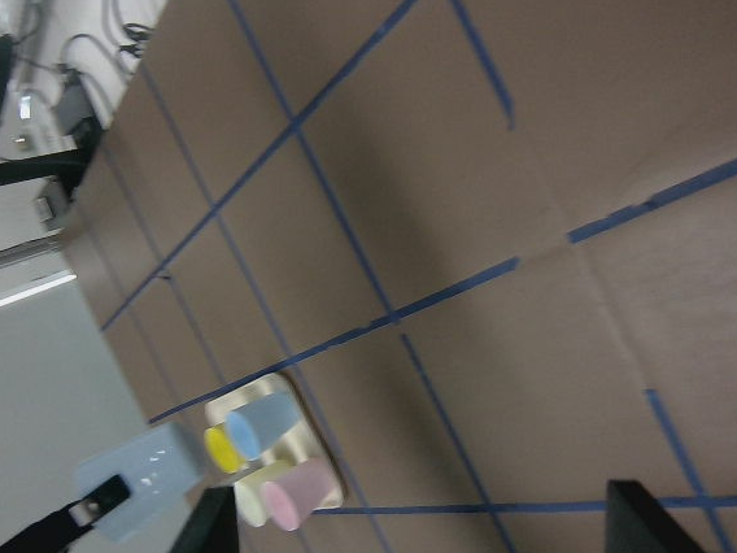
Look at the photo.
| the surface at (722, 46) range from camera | 360 mm |
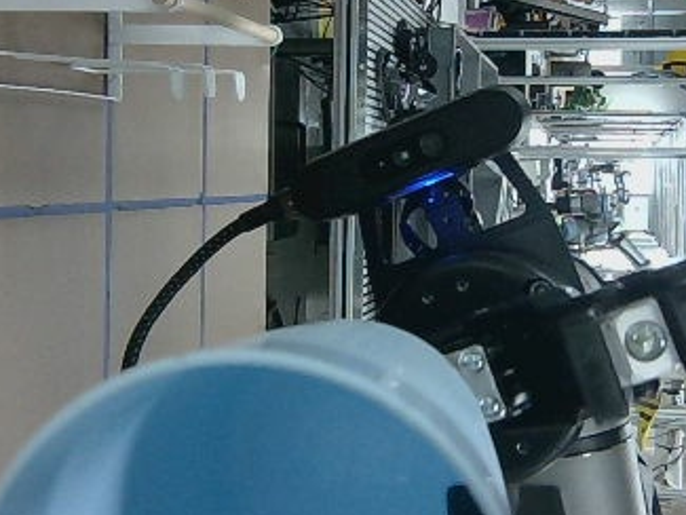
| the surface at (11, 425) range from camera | 868 mm |
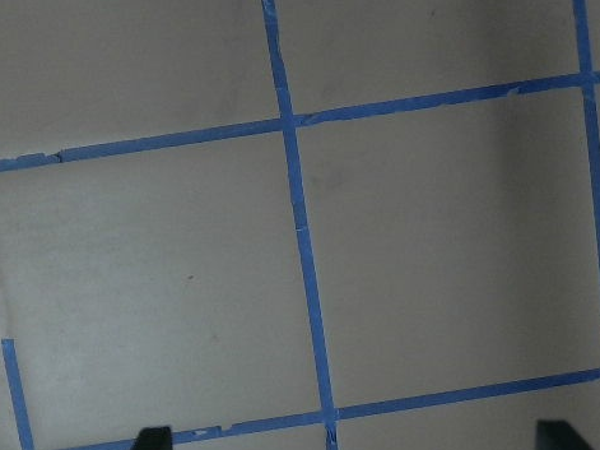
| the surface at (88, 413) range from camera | 483 mm |
